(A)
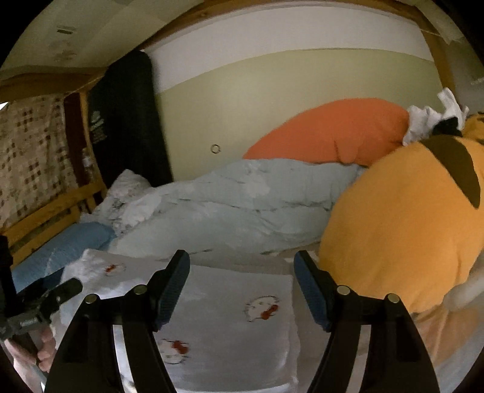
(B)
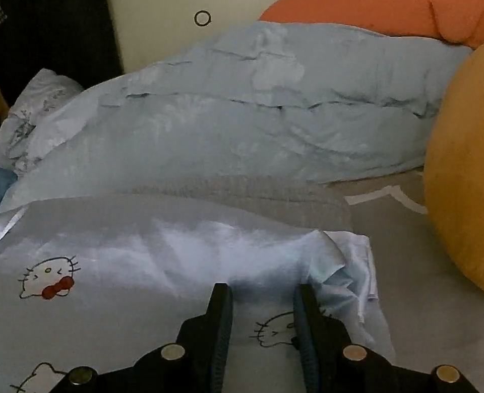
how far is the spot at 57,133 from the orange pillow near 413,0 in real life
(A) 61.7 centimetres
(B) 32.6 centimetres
A

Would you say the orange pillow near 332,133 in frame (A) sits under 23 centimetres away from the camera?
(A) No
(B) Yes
A

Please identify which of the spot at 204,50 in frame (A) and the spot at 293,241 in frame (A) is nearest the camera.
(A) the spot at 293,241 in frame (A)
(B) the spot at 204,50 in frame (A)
A

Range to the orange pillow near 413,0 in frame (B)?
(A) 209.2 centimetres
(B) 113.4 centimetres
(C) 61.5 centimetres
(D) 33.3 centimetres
D

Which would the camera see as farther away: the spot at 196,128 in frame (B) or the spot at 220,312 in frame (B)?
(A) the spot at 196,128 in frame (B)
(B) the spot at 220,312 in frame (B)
A

